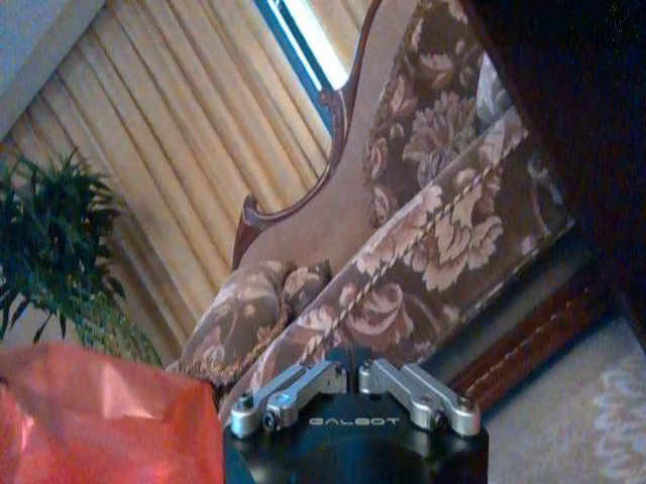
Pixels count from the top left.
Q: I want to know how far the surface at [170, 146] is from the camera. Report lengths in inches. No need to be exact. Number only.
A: 95
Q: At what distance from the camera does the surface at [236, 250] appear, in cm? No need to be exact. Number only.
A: 182
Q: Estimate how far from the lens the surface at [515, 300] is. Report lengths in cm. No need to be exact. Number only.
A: 78
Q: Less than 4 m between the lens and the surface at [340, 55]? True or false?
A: True
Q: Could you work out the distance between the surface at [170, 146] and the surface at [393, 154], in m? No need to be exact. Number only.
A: 1.80
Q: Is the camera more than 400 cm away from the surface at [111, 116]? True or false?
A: False
